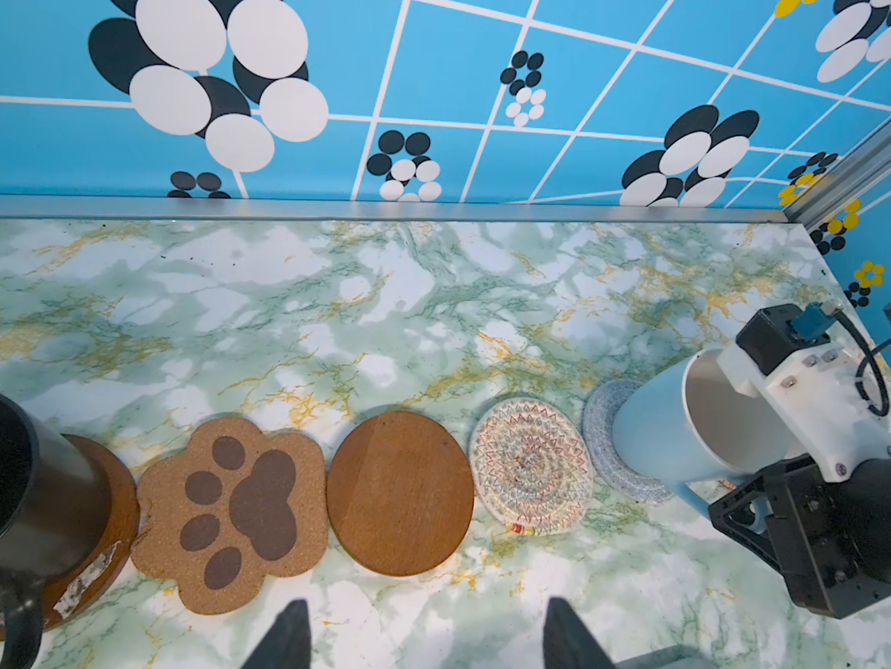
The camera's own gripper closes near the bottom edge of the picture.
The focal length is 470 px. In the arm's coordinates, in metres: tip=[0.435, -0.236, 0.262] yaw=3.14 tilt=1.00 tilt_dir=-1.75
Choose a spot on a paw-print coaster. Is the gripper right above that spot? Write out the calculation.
Paw-print coaster: at (234, 513)
Spot straight below the gripper: (322, 634)
Error right in the picture ≈ -0.065 m
Error up in the picture ≈ 0.067 m
Picture right, in the arm's axes = (cos(yaw), sin(yaw)) = (cos(3.14), sin(3.14)) = (-1.000, 0.002)
Picture up, in the arm's axes = (-sin(yaw), cos(yaw)) = (-0.002, -1.000)
Move = error right · picture right + error up · picture up = -0.065 · (-1.000, 0.002) + 0.067 · (-0.002, -1.000) = (0.065, -0.067) m
Goal = tip + move = (0.435, -0.236) + (0.065, -0.067) = (0.500, -0.303) m
Distance to move = √(0.065² + (-0.067)²) = 0.093 m
Lined up (within 0.02 m)? 0.093 ≥ 0.02, so no
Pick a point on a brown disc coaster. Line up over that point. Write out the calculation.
Brown disc coaster: at (399, 492)
Spot straight below the gripper: (322, 634)
Error right in the picture ≈ 0.047 m
Error up in the picture ≈ 0.085 m
Picture right, in the arm's axes = (cos(yaw), sin(yaw)) = (cos(3.14), sin(3.14)) = (-1.000, 0.002)
Picture up, in the arm's axes = (-sin(yaw), cos(yaw)) = (-0.002, -1.000)
Move = error right · picture right + error up · picture up = 0.047 · (-1.000, 0.002) + 0.085 · (-0.002, -1.000) = (-0.047, -0.085) m
Goal = tip + move = (0.435, -0.236) + (-0.047, -0.085) = (0.388, -0.321) m
Distance to move = √((-0.047)² + (-0.085)²) = 0.097 m
Lined up to begin with (within 0.02 m)? 0.097 ≥ 0.02, so no
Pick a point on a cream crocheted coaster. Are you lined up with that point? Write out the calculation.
Cream crocheted coaster: at (531, 466)
Spot straight below the gripper: (322, 634)
Error right in the picture ≈ 0.155 m
Error up in the picture ≈ 0.110 m
Picture right, in the arm's axes = (cos(yaw), sin(yaw)) = (cos(3.14), sin(3.14)) = (-1.000, 0.002)
Picture up, in the arm's axes = (-sin(yaw), cos(yaw)) = (-0.002, -1.000)
Move = error right · picture right + error up · picture up = 0.155 · (-1.000, 0.002) + 0.110 · (-0.002, -1.000) = (-0.155, -0.110) m
Goal = tip + move = (0.435, -0.236) + (-0.155, -0.110) = (0.280, -0.346) m
Distance to move = √((-0.155)² + (-0.110)²) = 0.190 m
Lined up (within 0.02 m)? 0.190 ≥ 0.02, so no
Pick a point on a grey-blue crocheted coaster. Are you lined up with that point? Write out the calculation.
Grey-blue crocheted coaster: at (601, 429)
Spot straight below the gripper: (322, 634)
Error right in the picture ≈ 0.224 m
Error up in the picture ≈ 0.144 m
Picture right, in the arm's axes = (cos(yaw), sin(yaw)) = (cos(3.14), sin(3.14)) = (-1.000, 0.002)
Picture up, in the arm's axes = (-sin(yaw), cos(yaw)) = (-0.002, -1.000)
Move = error right · picture right + error up · picture up = 0.224 · (-1.000, 0.002) + 0.144 · (-0.002, -1.000) = (-0.224, -0.144) m
Goal = tip + move = (0.435, -0.236) + (-0.224, -0.144) = (0.211, -0.380) m
Distance to move = √((-0.224)² + (-0.144)²) = 0.266 m
Lined up (within 0.02 m)? 0.266 ≥ 0.02, so no
